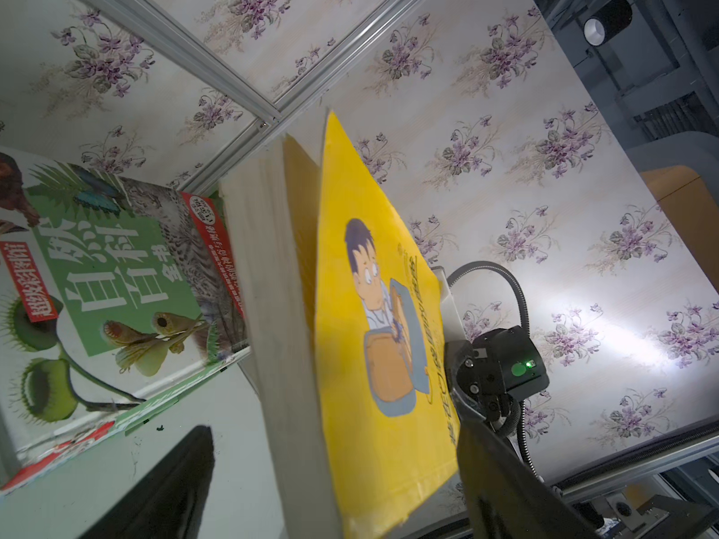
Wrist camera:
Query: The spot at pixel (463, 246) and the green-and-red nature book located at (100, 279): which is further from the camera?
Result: The spot at pixel (463, 246).
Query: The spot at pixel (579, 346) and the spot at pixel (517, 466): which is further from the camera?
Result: The spot at pixel (579, 346).
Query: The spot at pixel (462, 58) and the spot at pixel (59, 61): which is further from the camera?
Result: The spot at pixel (462, 58).
